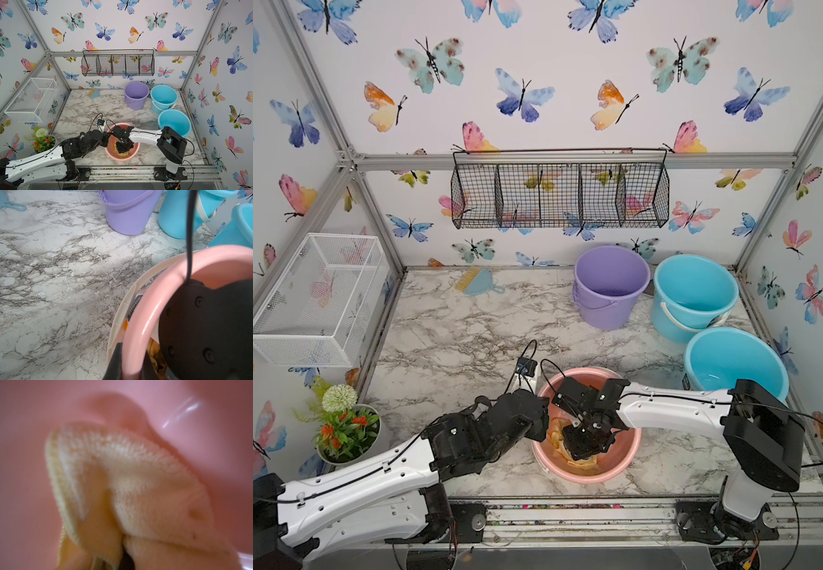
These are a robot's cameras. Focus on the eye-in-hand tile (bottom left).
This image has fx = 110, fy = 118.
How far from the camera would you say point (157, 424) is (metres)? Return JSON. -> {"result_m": 0.062}
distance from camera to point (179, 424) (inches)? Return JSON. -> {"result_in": 2.3}
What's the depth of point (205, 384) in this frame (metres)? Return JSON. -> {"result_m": 0.048}
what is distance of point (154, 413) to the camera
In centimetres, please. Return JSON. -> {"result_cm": 6.0}
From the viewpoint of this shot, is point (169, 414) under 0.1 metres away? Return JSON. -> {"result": true}
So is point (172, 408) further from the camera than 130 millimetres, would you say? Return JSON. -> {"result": false}
